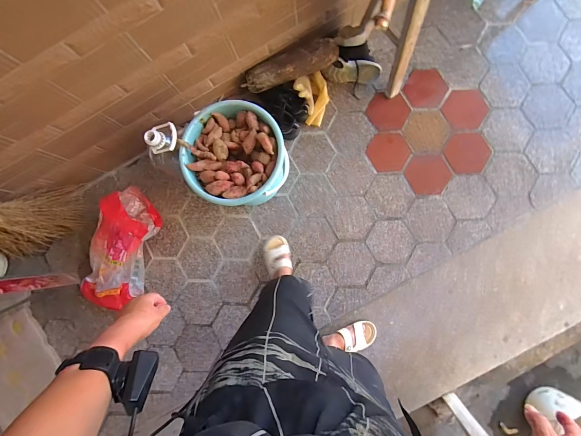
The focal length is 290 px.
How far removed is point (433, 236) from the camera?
1142 mm

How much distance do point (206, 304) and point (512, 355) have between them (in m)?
1.179

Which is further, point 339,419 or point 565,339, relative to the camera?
point 565,339

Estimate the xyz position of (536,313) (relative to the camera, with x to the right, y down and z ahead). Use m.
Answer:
(0.909, 0.353, 1.079)

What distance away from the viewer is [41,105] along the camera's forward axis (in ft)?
2.721

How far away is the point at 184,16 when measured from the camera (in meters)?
0.802

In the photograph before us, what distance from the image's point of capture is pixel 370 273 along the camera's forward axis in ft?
3.767

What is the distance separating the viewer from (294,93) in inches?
45.32

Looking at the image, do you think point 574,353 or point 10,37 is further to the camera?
point 574,353

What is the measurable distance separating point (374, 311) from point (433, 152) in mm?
681

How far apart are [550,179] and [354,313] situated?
3.041 feet

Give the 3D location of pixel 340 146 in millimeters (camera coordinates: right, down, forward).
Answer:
(208, -296, 1211)

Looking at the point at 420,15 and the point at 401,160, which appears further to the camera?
the point at 401,160

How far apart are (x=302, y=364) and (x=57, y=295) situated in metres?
1.278

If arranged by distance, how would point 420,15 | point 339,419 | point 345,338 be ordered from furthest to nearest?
1. point 345,338
2. point 420,15
3. point 339,419

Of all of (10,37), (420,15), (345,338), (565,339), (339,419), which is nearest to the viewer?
(339,419)

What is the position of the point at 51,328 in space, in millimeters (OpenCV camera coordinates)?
(-1033, 477, 1261)

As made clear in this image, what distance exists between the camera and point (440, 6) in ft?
4.112

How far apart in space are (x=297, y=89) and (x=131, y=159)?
77.8cm

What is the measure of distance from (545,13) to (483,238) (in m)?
1.006

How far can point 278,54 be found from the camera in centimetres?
113.2

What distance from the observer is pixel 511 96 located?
3.877 feet

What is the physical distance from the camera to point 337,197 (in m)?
1.189
